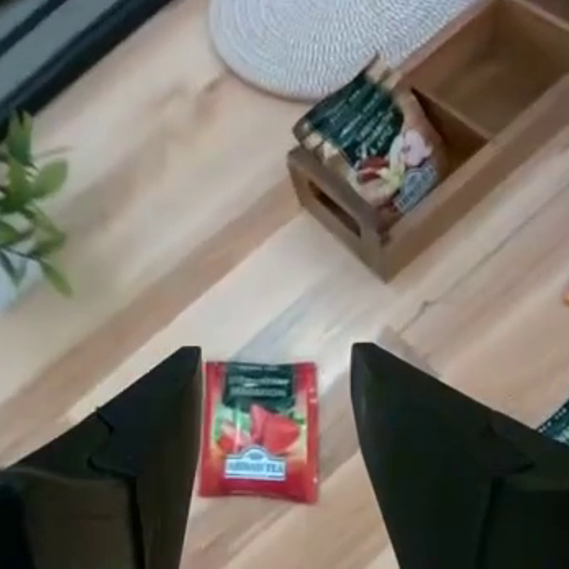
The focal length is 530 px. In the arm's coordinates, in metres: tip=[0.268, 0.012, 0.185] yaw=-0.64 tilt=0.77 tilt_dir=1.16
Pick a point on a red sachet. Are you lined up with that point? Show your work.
Red sachet: at (261, 430)
Spot straight below the gripper: (329, 453)
Gap right in the image: about -0.037 m
Gap up in the image: about 0.013 m
Image right, in the arm's axes = (cos(yaw), sin(yaw)) = (cos(-0.64), sin(-0.64)) = (0.802, -0.597)
Image up, in the arm's axes = (-sin(yaw), cos(yaw)) = (0.597, 0.802)
Move = gap right * image right + gap up * image up = -0.037 * (0.802, -0.597) + 0.013 * (0.597, 0.802) = (-0.022, 0.033) m
Target = tip + move = (0.268, 0.012) + (-0.022, 0.033) = (0.246, 0.045) m
Length of the move = sqrt((-0.022)^2 + 0.033^2) = 0.040 m
Lined up (within 0.02 m)? 0.040 >= 0.02, so no
